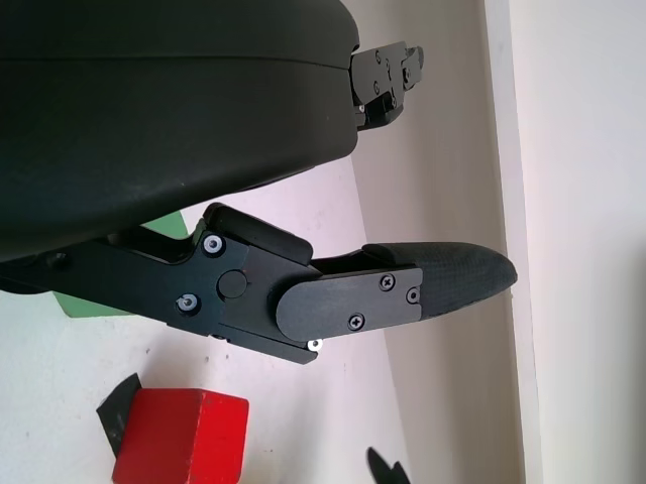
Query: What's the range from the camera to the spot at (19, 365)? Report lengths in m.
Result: 0.165 meters.
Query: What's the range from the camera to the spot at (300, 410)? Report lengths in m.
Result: 0.362 meters.
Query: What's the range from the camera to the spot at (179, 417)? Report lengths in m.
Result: 0.201 meters.
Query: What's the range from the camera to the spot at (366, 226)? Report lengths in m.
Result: 0.578 meters.
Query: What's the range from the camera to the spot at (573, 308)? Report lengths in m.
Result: 0.489 meters.
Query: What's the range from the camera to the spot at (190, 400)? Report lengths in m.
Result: 0.203 meters.
